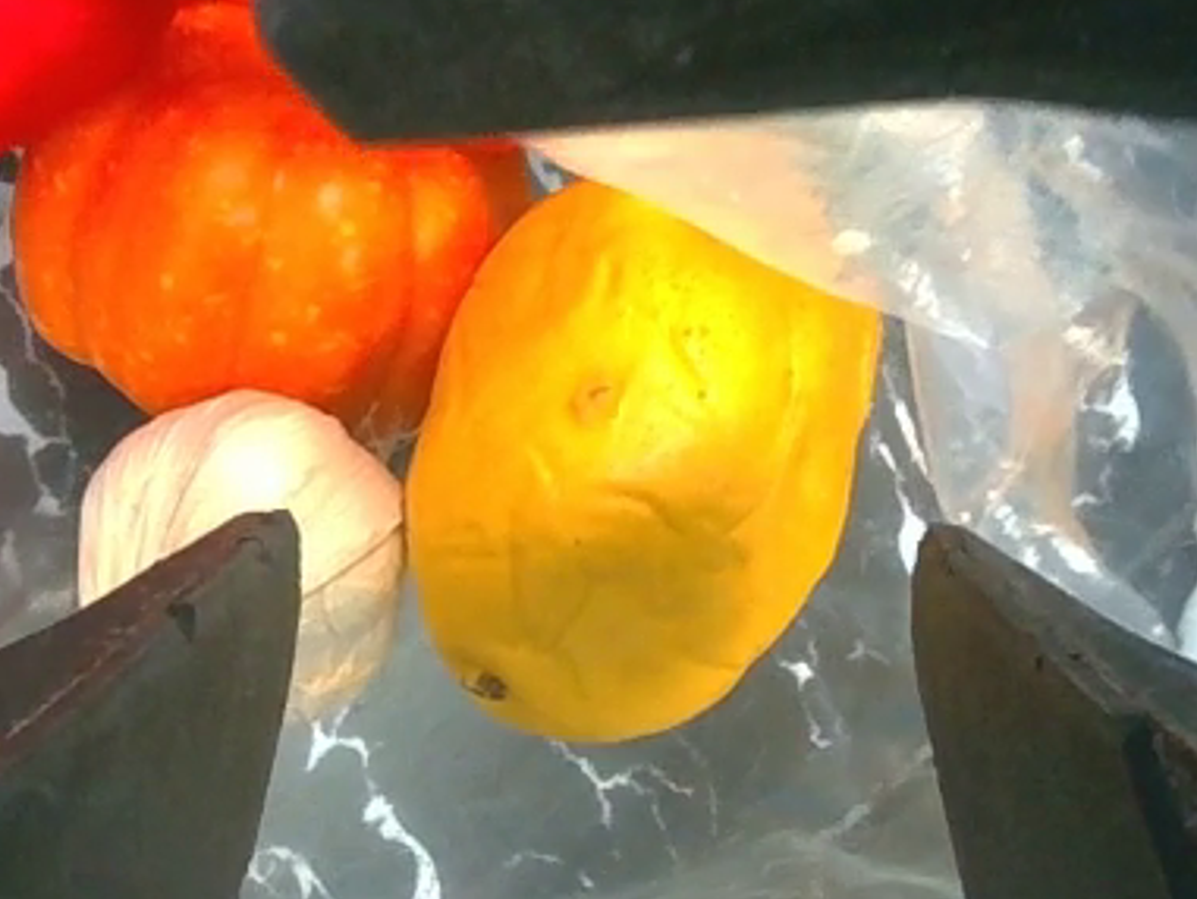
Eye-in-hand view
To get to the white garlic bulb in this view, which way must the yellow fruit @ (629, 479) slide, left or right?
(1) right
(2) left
2
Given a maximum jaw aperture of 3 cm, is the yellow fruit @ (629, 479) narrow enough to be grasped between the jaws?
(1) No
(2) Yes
1
